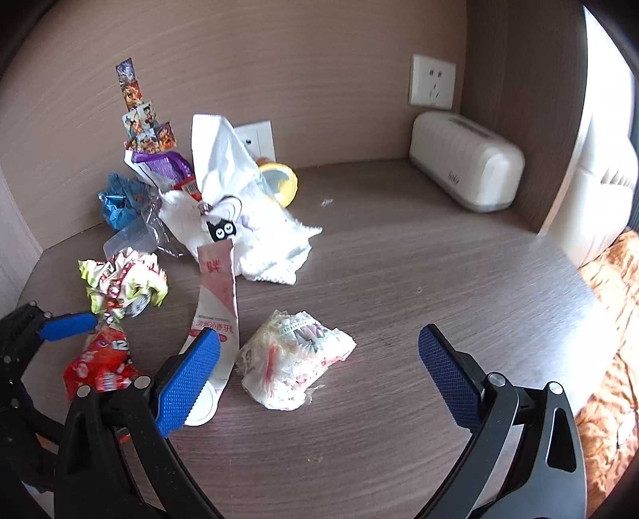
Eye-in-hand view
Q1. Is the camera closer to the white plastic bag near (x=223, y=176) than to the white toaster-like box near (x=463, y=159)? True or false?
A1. true

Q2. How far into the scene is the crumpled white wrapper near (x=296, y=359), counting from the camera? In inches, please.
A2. 4.8 inches

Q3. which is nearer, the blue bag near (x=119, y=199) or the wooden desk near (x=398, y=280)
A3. the wooden desk

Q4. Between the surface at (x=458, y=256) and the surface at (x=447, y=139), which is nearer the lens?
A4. the surface at (x=458, y=256)

